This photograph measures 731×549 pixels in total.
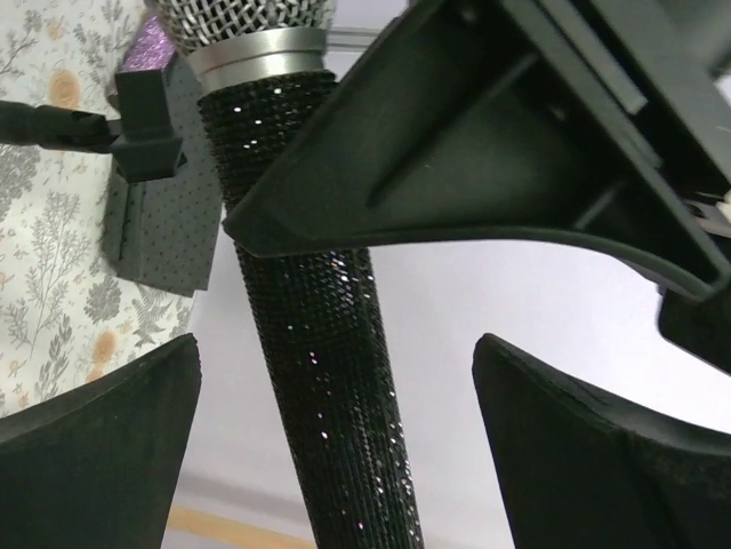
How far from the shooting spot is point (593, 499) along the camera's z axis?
0.079 metres

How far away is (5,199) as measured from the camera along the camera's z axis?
0.412 meters

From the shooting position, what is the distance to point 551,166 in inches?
4.85

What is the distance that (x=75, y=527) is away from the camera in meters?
0.076

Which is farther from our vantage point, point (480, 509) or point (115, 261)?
point (480, 509)

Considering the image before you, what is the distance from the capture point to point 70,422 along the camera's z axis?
7.7 cm

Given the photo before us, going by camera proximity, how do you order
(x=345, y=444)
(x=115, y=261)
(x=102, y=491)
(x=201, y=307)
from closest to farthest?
(x=102, y=491), (x=345, y=444), (x=115, y=261), (x=201, y=307)

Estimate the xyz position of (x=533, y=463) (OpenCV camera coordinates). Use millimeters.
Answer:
(35, 39, 103)

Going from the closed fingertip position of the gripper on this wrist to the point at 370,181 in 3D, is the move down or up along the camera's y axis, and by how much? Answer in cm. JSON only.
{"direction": "up", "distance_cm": 4.2}

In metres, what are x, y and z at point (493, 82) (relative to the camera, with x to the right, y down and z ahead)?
(0.028, -0.042, 0.109)

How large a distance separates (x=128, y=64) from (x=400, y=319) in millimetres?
488

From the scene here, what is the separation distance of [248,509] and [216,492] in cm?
5.5

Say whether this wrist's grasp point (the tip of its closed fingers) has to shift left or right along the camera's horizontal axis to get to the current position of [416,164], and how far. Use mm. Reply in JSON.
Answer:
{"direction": "right", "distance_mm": 21}

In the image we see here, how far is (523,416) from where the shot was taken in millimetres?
108

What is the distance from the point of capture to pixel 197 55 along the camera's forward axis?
0.401 feet

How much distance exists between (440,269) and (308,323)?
64.4 cm

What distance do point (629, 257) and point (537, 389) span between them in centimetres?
4.5

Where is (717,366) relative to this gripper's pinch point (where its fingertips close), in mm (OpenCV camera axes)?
(122, 10, 15)

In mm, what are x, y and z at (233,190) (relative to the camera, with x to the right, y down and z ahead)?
(-35, -22, 130)

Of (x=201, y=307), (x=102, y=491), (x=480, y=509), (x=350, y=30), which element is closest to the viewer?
(x=102, y=491)

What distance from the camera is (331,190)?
0.390ft

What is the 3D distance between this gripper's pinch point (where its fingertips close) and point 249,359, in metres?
0.646

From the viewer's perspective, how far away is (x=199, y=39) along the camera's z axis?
11.9 cm

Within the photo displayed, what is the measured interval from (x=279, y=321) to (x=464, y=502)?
2.079ft

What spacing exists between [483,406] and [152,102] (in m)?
0.227

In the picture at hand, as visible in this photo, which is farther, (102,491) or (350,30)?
(350,30)

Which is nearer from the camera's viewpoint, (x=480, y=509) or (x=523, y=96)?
(x=523, y=96)
